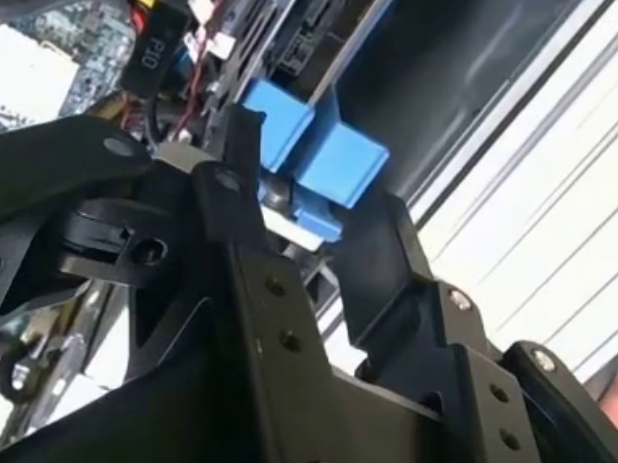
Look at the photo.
point (x=105, y=361) vs point (x=597, y=360), which is further away
a: point (x=105, y=361)
b: point (x=597, y=360)
b
point (x=277, y=269) vs point (x=465, y=301), which is further away
a: point (x=277, y=269)
b: point (x=465, y=301)
b
point (x=201, y=369) vs point (x=389, y=212), which is further away
a: point (x=201, y=369)
b: point (x=389, y=212)
b
More than 400 mm between the camera and point (x=453, y=72)?
a: Yes
b: No
b
